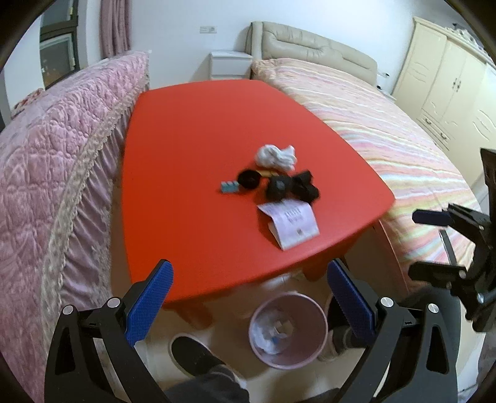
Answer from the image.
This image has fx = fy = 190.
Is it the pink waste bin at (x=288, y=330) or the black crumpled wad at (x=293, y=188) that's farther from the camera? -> The pink waste bin.
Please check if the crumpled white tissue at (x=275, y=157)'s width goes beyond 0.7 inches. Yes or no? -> Yes.
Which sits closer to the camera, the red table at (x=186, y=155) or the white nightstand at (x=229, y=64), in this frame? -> The red table.
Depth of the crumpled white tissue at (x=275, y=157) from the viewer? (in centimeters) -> 30.7 centimeters.
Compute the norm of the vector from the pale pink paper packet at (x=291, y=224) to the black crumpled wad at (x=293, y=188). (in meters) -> 0.060 meters.
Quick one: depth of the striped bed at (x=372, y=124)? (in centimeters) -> 76.8 centimeters.
